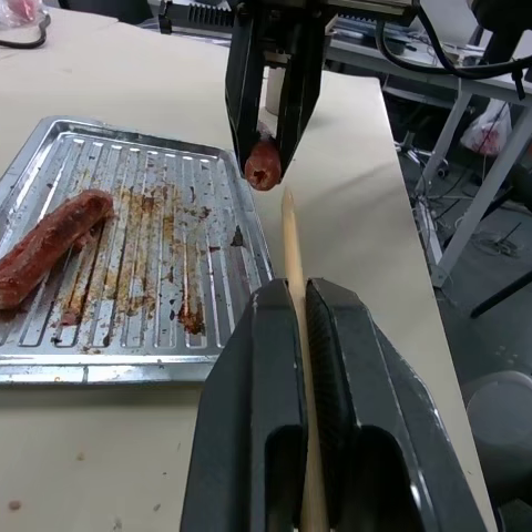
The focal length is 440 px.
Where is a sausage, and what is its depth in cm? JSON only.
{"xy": [14, 276], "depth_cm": 17.7}
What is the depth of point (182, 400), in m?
0.16
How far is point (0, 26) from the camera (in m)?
0.55
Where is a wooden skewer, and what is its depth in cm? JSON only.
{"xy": [313, 503], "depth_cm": 6.6}
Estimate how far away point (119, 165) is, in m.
0.29
